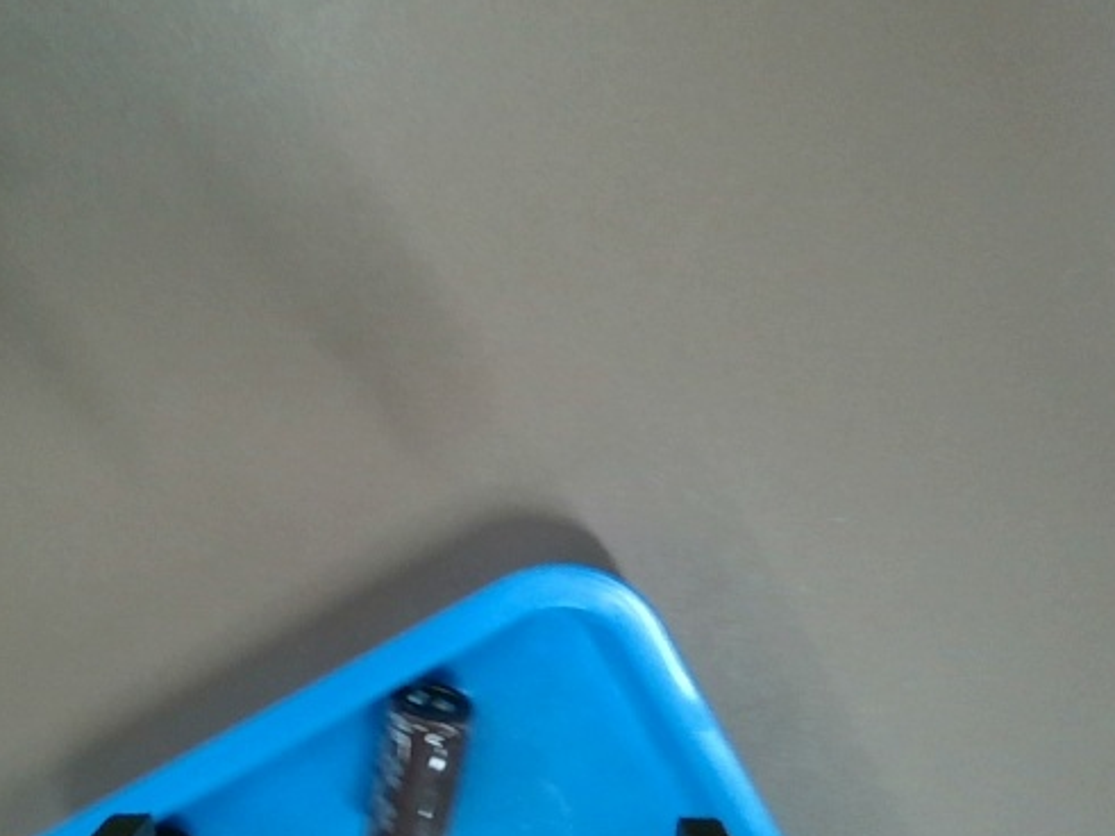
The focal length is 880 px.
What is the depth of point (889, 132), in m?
0.27
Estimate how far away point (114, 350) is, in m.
0.28
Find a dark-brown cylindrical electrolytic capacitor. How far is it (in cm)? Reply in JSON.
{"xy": [425, 739], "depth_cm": 28.7}
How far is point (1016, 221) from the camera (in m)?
0.28
